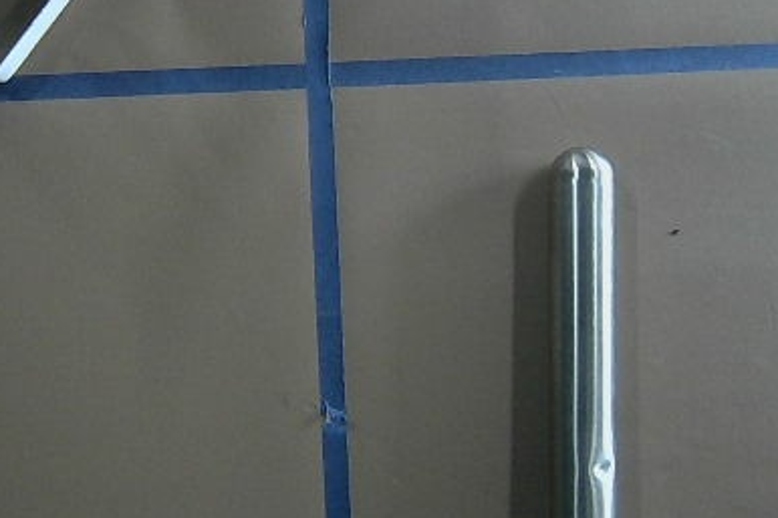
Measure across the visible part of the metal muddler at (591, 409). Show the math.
Real span ≈ 2.2 cm
Endpoints: (553, 409), (613, 409)
Span in pixels = 613 - 553 = 60 px
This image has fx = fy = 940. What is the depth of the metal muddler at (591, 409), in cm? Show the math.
Depth = focal length * real span / span in pixels = 940 * 2.2 / 60 = 34.5 cm
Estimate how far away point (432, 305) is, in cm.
36.3
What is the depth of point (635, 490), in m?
0.366
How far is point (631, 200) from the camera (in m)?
0.363
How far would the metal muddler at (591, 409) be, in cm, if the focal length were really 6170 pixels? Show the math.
Depth = focal length * real span / span in pixels = 6170 * 2.2 / 60 = 226.2 cm
